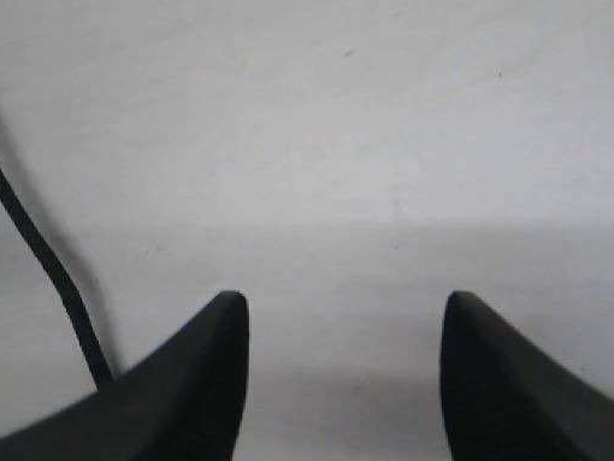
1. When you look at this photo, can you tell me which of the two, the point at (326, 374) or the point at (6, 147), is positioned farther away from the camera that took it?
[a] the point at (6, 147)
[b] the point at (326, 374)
a
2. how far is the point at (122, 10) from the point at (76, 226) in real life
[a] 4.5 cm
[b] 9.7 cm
b
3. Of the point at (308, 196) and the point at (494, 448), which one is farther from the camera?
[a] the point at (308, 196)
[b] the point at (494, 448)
a
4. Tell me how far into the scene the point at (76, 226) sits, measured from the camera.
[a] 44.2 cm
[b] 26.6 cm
b
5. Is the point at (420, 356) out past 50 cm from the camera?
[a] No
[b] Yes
a
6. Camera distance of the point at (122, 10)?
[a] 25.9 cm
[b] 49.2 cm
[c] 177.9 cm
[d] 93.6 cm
a
